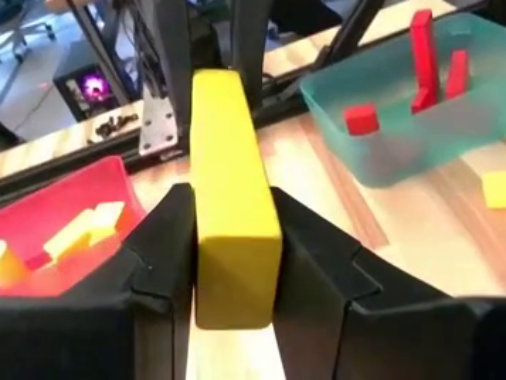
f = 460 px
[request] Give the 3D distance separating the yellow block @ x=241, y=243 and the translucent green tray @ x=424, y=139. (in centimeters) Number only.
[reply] 35.0
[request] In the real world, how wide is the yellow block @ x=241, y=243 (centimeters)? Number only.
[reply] 1.5
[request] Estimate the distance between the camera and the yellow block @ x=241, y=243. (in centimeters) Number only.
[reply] 8.1
